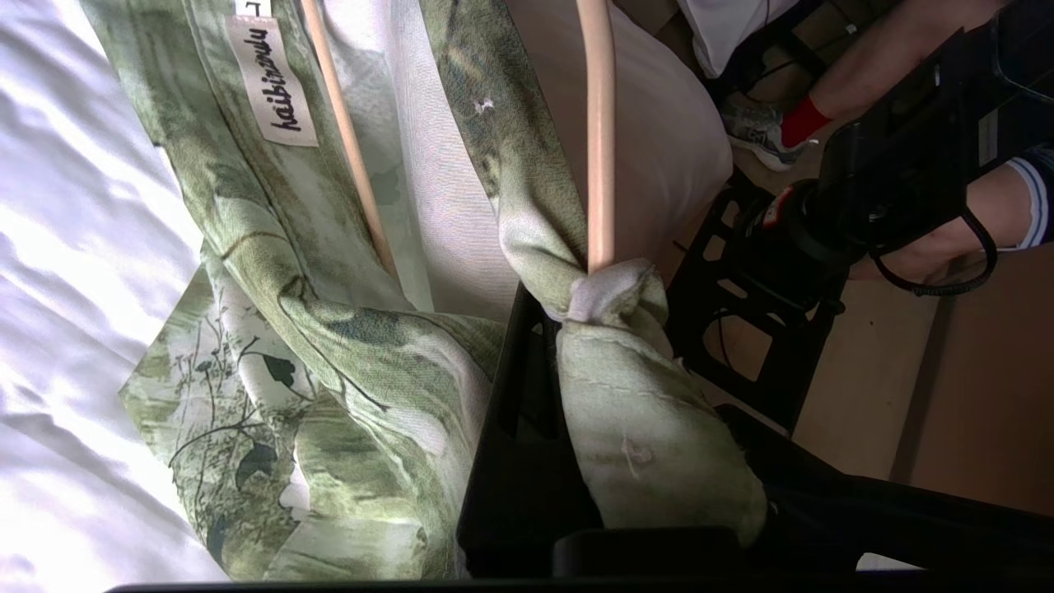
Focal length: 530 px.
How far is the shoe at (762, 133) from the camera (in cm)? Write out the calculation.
Actual span: about 22.7 cm
Opposite edges: (722, 108), (799, 156)
Apparent span = sqrt((799 - 722)^2 + (156 - 108)^2) = 91 px
Depth = focal length * actual span / apparent span = 530 * 22.7 / 91 = 132.2 cm
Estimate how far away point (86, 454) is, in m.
0.29
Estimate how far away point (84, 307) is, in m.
0.32
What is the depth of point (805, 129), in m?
1.27
